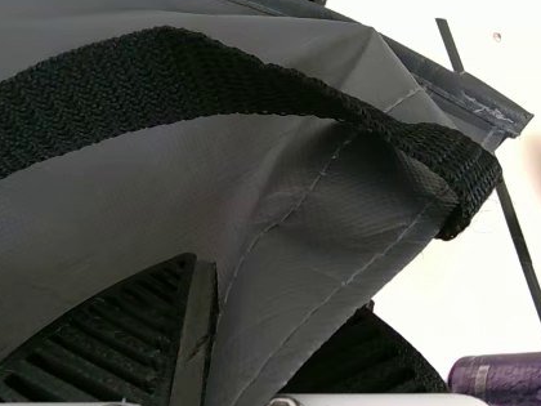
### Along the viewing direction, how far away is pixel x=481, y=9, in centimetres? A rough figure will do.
around 60cm

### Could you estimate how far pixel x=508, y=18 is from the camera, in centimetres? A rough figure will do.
around 63cm

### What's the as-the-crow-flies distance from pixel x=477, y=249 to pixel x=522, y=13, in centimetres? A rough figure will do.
around 33cm

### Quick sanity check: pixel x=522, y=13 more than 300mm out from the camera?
yes

